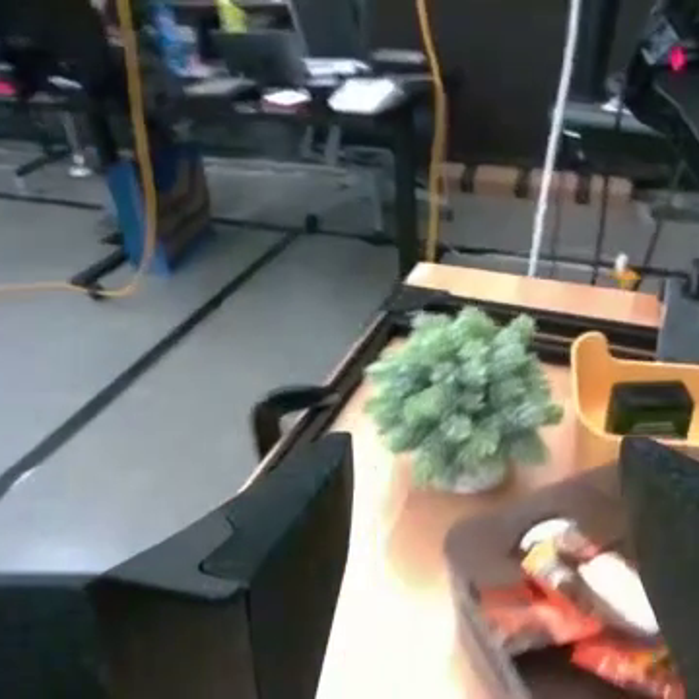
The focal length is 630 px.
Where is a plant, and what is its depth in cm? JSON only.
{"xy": [461, 406], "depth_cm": 43.9}
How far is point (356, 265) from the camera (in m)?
2.939
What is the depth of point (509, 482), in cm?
53.3
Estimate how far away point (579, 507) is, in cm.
43.1
